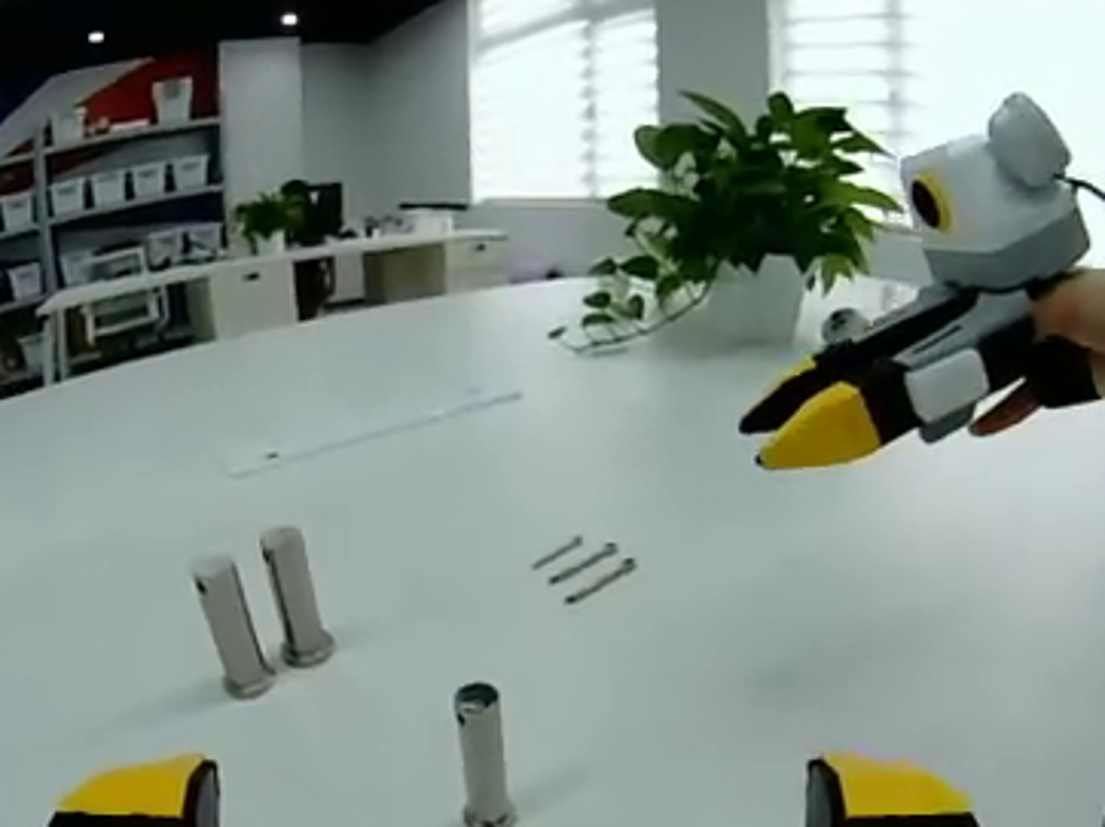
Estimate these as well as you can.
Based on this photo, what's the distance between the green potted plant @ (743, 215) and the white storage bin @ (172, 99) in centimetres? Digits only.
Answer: 502.7
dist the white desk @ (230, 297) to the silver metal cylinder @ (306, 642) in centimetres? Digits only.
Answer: 277.3
